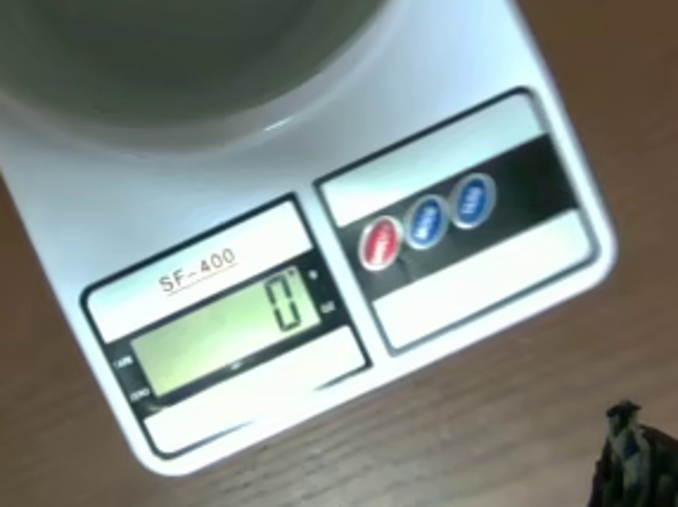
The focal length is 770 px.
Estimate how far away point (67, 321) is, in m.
0.218
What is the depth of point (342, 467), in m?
0.235
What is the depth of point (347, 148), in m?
0.217
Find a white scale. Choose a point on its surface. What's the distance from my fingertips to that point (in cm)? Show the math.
Where the fingertips would meet: pixel (223, 469), depth ≈ 9.5 cm
White scale: pixel (280, 266), depth ≈ 21.9 cm
Ahead = object depth - fingertip depth = 21.9 - 9.5 = 12.4 cm
Right of the fingertips ≈ 1.5 cm
Down from the fingertips ≈ -1.4 cm
Total distance = √(ahead² + right² + down²) = √(12.4² + 1.5² + (-1.4)²) = 12.6 cm
